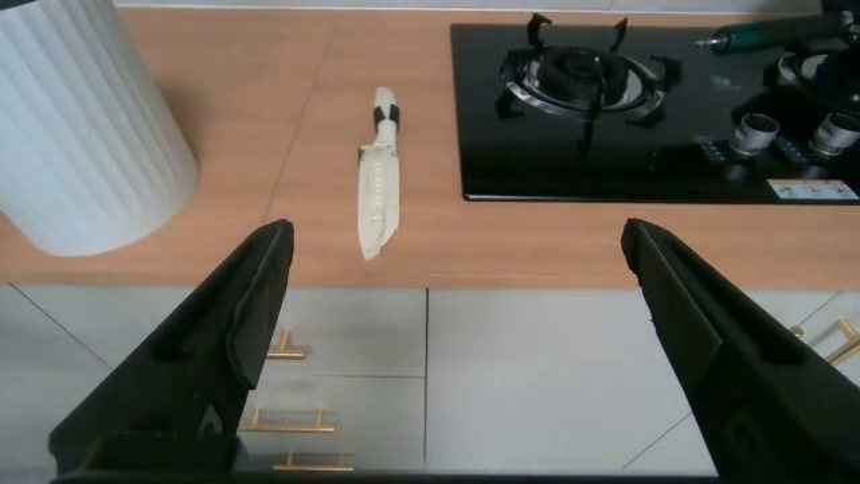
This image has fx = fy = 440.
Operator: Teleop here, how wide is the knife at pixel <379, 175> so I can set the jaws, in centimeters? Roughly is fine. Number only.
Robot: 4
